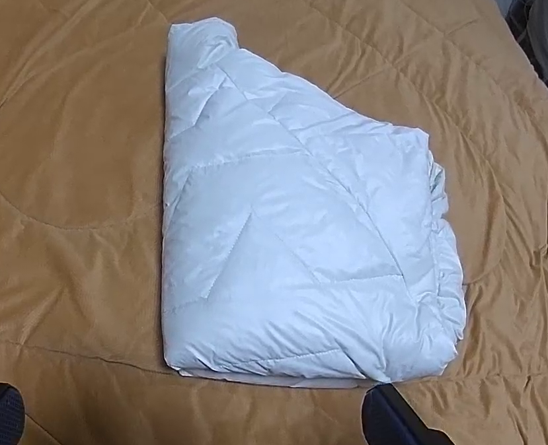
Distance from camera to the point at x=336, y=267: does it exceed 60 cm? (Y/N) N.
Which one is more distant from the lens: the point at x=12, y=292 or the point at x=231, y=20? The point at x=231, y=20.
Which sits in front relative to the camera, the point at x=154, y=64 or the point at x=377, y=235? The point at x=377, y=235.
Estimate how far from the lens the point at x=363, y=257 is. Approximately 35.4 cm.
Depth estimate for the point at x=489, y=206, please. Approximately 58.0 cm.
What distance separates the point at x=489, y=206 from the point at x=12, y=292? Approximately 65.4 cm.
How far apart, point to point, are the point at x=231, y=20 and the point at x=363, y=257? Approximately 48.4 cm.
